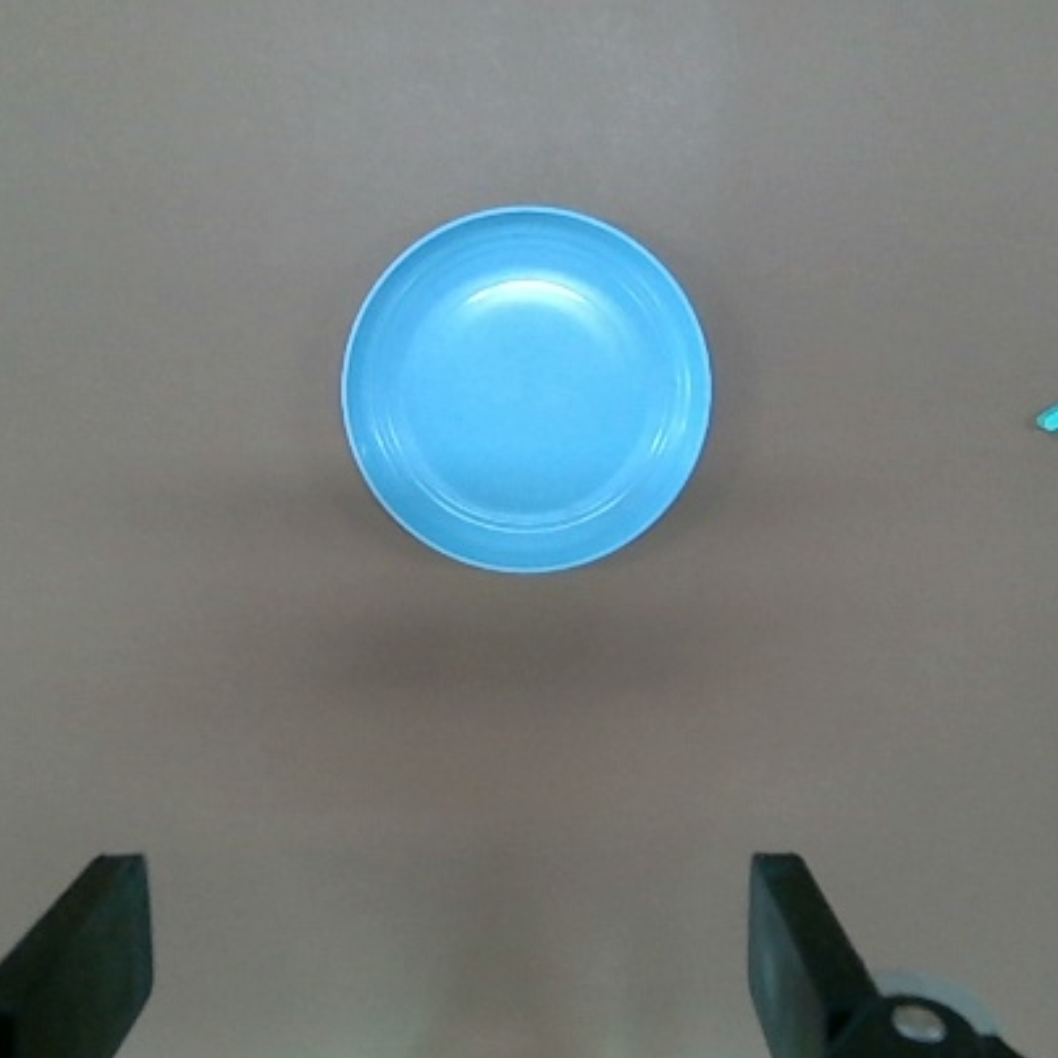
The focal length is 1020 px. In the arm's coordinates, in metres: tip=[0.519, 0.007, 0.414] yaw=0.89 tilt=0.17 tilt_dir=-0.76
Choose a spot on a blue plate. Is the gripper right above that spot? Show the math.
Blue plate: at (523, 387)
Spot straight below the gripper: (508, 413)
Error right in the picture ≈ 0.009 m
Error up in the picture ≈ 0.015 m
Picture right, in the arm's axes = (cos(yaw), sin(yaw)) = (cos(0.89), sin(0.89)) = (0.629, 0.777)
Picture up, in the arm's axes = (-sin(yaw), cos(yaw)) = (-0.777, 0.629)
Move = error right * picture right + error up * picture up = 0.009 * (0.629, 0.777) + 0.015 * (-0.777, 0.629) = (-0.006, 0.016) m
Goal = tip + move = (0.519, 0.007) + (-0.006, 0.016) = (0.513, 0.023) m
Distance to move = sqrt((-0.006)^2 + 0.016^2) = 0.017 m
Lined up (within 0.02 m)? 0.017 < 0.02, so yes
